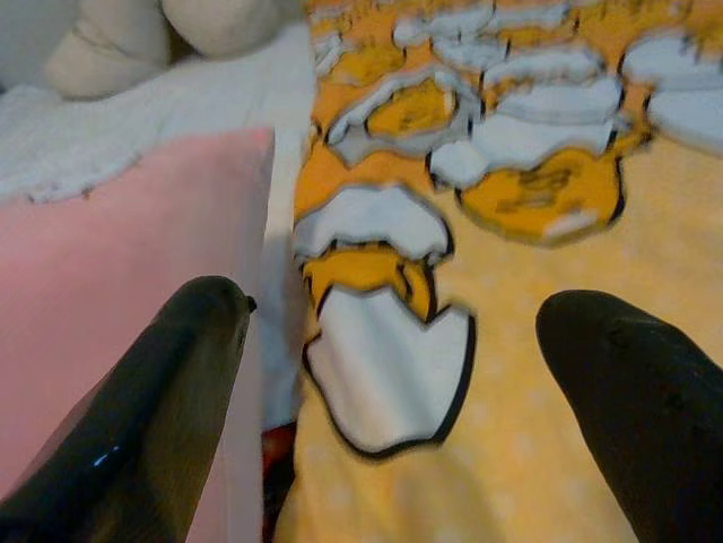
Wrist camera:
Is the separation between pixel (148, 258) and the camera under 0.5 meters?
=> Yes.
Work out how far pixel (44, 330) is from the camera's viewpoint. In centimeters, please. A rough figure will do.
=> 20 centimeters.
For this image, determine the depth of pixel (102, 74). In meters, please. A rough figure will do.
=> About 0.86 meters from the camera.
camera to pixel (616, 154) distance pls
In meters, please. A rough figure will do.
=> Estimated at 0.38 meters.
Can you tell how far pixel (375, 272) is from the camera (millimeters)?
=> Somewhere near 313 millimeters.
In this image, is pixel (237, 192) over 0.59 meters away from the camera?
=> No.
